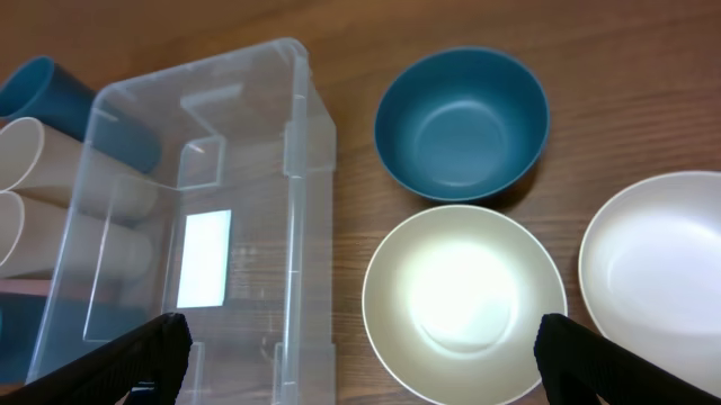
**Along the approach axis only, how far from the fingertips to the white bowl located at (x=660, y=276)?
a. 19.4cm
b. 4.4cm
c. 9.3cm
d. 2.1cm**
a. 19.4cm

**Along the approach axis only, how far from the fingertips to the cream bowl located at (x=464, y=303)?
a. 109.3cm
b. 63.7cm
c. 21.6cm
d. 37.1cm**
c. 21.6cm

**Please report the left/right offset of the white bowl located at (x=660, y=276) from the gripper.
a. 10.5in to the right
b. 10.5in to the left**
a. 10.5in to the right

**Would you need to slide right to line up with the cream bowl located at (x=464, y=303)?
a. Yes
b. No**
a. Yes

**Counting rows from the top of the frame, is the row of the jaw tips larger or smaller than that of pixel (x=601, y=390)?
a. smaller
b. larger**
a. smaller

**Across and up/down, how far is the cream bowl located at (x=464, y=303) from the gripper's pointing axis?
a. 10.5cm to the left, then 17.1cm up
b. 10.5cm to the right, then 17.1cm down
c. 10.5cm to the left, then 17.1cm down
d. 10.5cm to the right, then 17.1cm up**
b. 10.5cm to the right, then 17.1cm down

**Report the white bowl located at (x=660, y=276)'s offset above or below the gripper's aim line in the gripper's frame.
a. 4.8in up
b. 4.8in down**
b. 4.8in down

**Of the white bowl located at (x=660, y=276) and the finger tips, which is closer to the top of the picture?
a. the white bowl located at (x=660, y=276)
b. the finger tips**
a. the white bowl located at (x=660, y=276)

